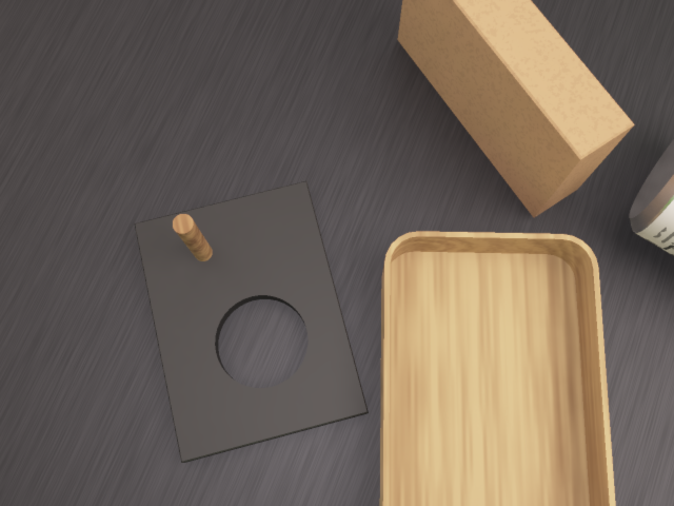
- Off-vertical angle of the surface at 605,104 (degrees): 90
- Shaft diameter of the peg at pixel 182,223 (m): 0.008
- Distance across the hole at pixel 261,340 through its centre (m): 0.039
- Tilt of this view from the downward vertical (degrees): 15
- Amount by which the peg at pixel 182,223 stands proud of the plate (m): 0.042
